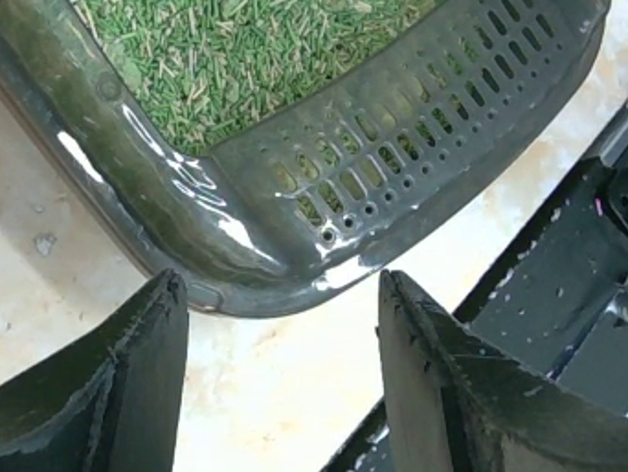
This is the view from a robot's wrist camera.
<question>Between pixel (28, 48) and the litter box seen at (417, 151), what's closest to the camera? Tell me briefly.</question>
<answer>I'd say pixel (28, 48).</answer>
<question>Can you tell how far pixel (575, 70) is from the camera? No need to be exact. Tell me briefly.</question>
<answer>It's about 318 mm away.</answer>
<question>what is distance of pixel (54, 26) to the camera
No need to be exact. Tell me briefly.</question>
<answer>Somewhere near 212 mm.</answer>
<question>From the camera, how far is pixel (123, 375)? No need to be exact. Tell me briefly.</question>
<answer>Roughly 93 mm.</answer>
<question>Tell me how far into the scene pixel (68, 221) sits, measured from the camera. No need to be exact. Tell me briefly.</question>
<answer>Around 296 mm.</answer>
